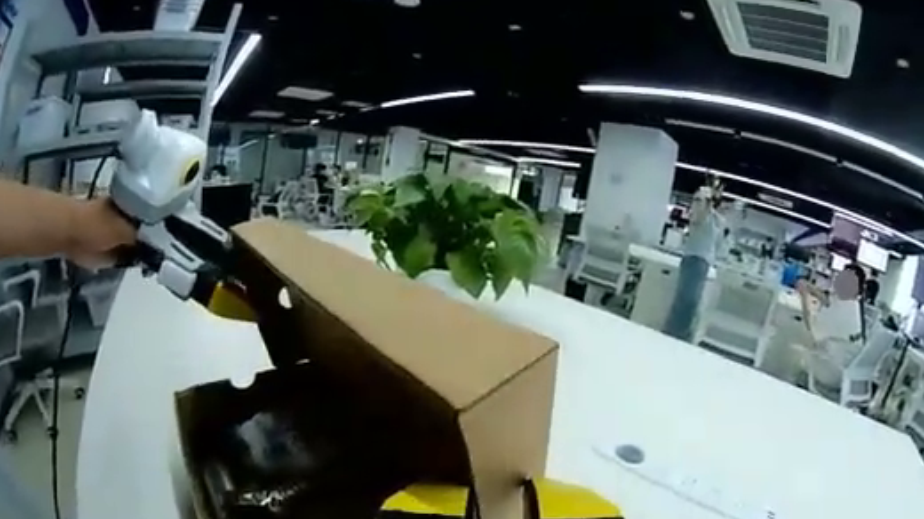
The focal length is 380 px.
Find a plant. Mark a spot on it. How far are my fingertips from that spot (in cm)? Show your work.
Where the fingertips would meet: pixel (530, 456), depth ≈ 12.8 cm
Plant: pixel (438, 223), depth ≈ 62.0 cm
Ahead = object depth - fingertip depth = 62.0 - 12.8 = 49.2 cm
Right of the fingertips ≈ -11.5 cm
Down from the fingertips ≈ -19.0 cm
Distance = √(ahead² + right² + down²) = √(49.2² + (-11.5)² + (-19.0)²) = 54.0 cm
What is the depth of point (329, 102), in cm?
516.4
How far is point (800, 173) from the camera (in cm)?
428.9
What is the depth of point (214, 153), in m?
4.62
